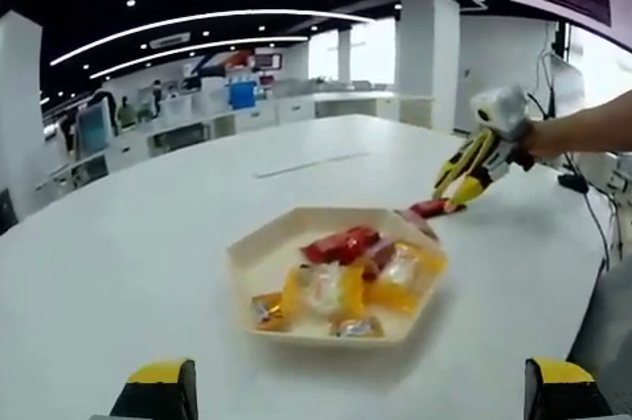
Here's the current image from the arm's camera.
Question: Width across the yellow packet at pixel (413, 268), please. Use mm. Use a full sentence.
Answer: Edge to edge, the yellow packet at pixel (413, 268) spans 41 mm.

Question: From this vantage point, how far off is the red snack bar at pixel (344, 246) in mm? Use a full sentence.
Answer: In camera coordinates, the red snack bar at pixel (344, 246) has a depth of 290 mm.

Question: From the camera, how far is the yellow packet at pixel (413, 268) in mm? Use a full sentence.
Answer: In camera coordinates, the yellow packet at pixel (413, 268) has a depth of 246 mm.

